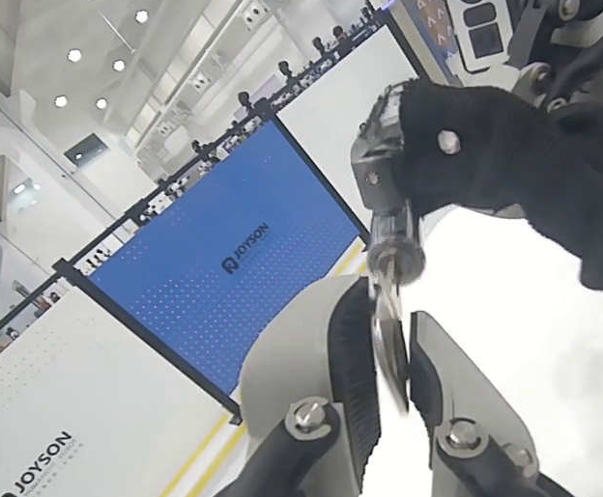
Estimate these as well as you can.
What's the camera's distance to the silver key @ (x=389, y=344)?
118mm
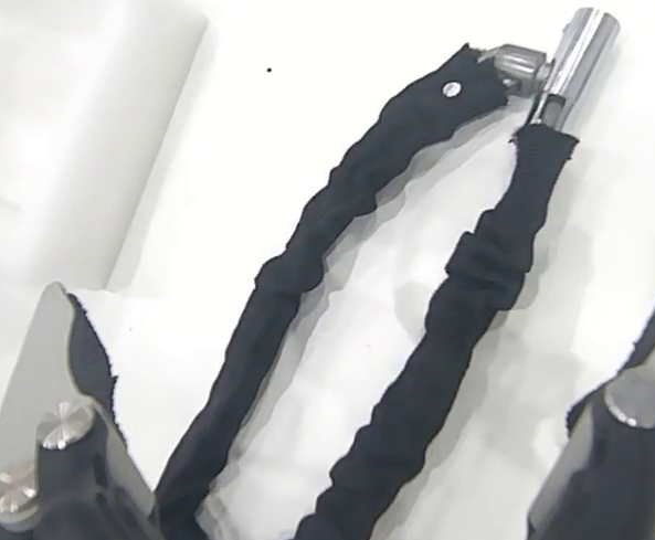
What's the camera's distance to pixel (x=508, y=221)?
189mm
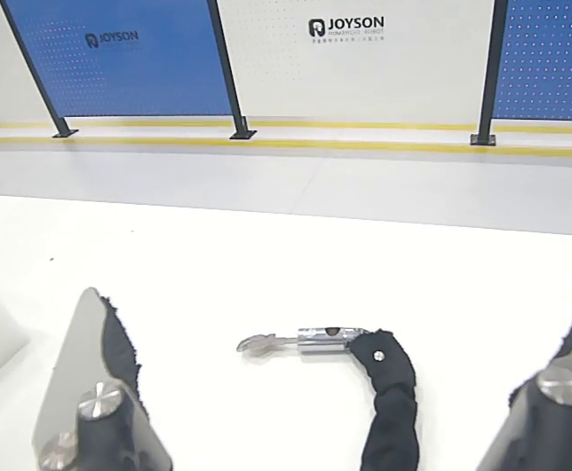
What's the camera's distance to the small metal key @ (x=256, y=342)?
338mm
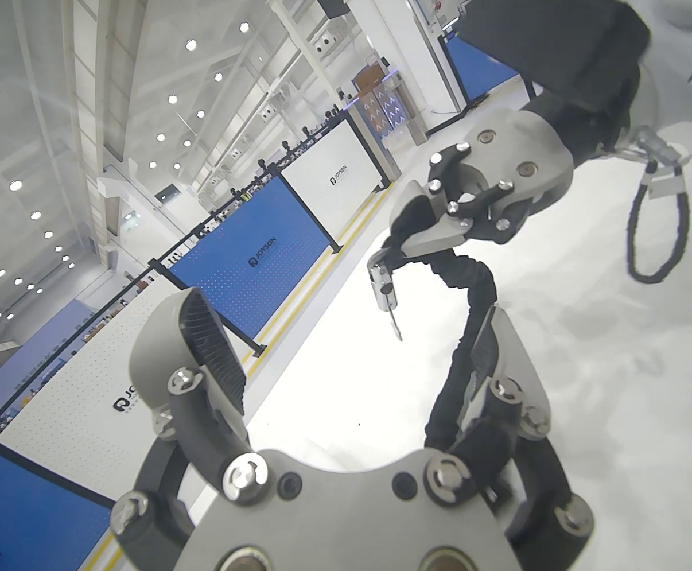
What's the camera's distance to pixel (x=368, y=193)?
3735mm
